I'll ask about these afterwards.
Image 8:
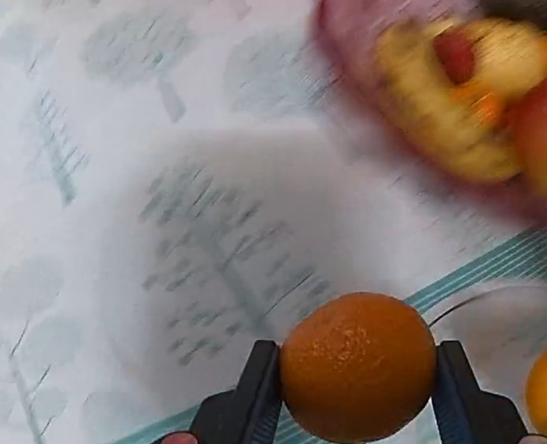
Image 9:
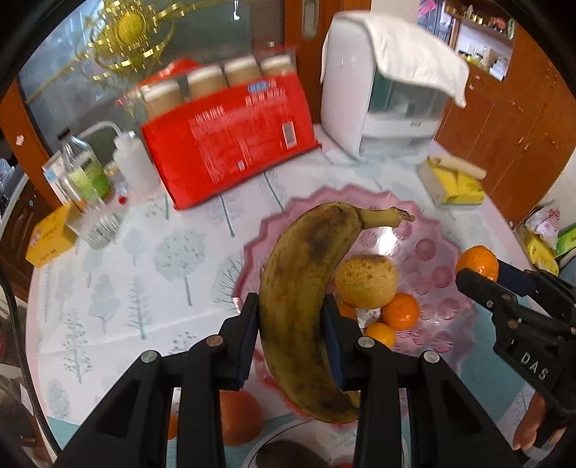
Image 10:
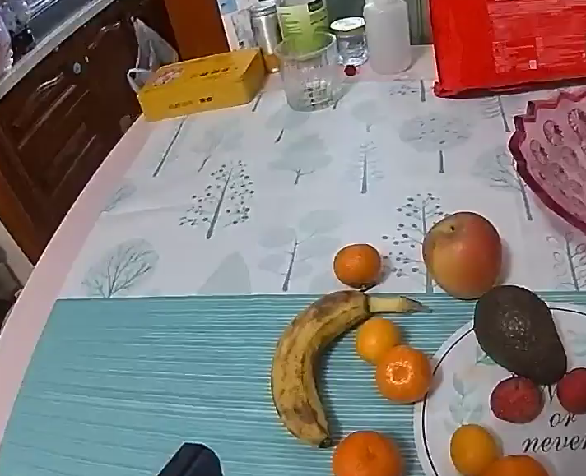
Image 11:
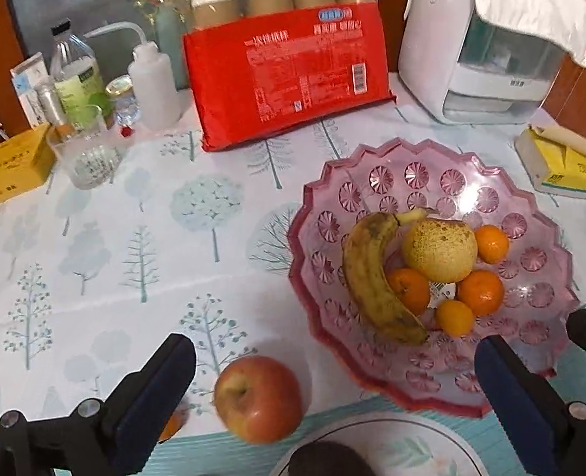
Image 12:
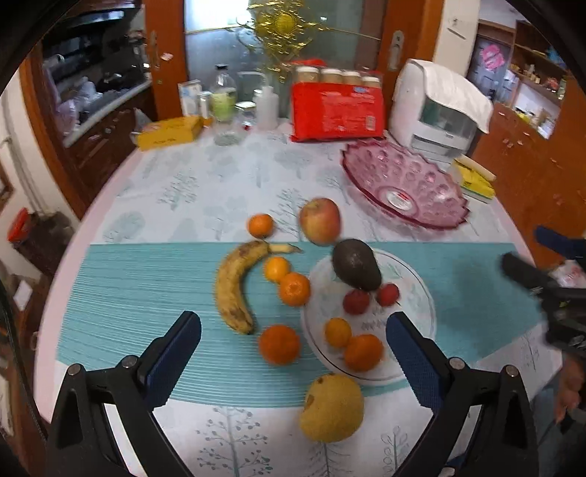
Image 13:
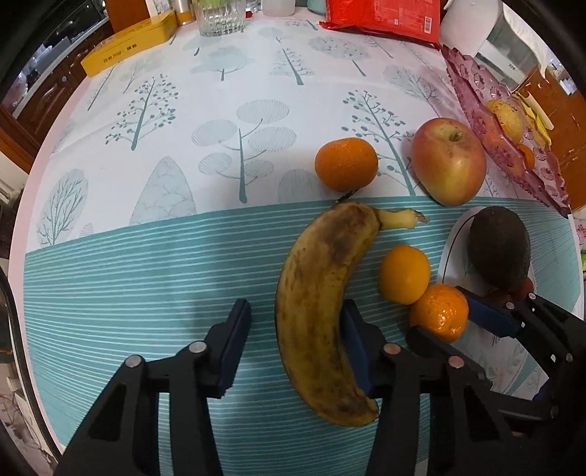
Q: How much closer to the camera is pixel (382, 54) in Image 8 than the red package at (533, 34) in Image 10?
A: 27.6 centimetres
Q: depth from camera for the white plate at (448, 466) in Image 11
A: 21.2 centimetres
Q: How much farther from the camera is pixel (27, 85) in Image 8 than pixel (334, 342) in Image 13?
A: 20.9 centimetres
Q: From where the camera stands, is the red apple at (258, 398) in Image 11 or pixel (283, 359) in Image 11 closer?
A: the red apple at (258, 398) in Image 11
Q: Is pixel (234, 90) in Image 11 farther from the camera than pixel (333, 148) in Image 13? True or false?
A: true
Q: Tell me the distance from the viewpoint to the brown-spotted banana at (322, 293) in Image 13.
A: 10.2 centimetres
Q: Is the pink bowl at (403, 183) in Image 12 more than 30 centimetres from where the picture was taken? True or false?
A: true
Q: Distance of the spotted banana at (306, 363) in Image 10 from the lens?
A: 36.4 centimetres
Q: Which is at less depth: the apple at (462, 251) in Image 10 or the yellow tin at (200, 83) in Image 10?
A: the apple
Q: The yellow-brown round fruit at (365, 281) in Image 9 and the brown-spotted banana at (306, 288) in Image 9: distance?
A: 13.0 centimetres
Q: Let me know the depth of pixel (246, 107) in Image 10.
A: 72.1 centimetres
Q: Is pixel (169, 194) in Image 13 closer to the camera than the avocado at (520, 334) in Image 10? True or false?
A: true
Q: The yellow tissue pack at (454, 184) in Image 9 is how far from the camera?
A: 31.4 centimetres
